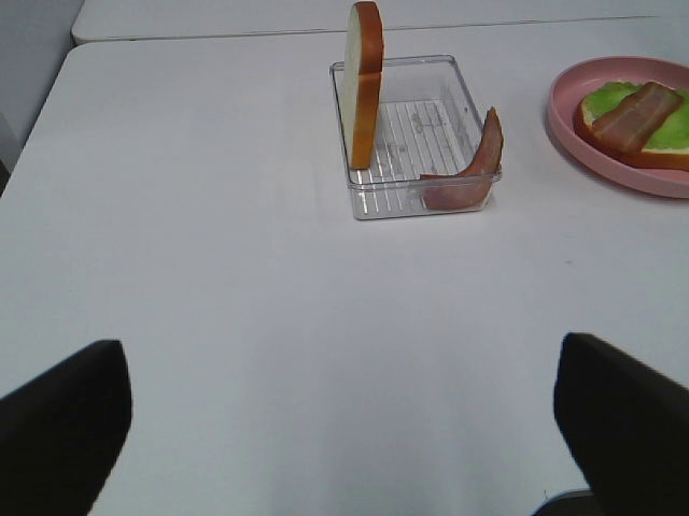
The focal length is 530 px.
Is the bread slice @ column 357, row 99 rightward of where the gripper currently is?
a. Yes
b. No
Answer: a. Yes
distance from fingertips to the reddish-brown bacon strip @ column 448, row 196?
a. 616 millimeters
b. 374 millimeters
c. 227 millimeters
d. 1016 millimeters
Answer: b. 374 millimeters
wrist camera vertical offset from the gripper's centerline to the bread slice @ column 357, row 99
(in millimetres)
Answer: 18 millimeters up.
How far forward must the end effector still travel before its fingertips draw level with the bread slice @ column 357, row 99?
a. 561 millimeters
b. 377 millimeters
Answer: b. 377 millimeters
